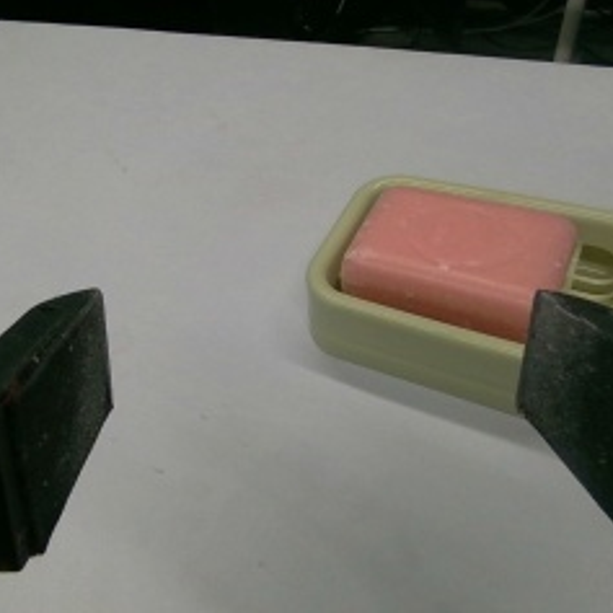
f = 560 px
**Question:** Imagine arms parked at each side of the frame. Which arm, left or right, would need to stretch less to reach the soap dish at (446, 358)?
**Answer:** right

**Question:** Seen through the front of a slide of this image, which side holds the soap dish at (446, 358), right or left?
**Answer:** right

